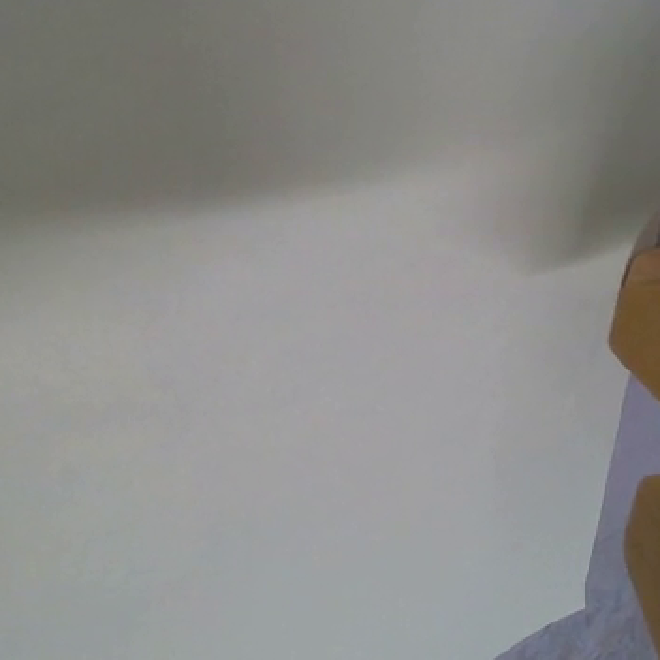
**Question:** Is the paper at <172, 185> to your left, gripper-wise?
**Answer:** yes

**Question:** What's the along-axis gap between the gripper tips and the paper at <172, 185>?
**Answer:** 32 mm

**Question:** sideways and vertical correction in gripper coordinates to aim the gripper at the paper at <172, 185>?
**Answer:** left by 16 mm, up by 32 mm

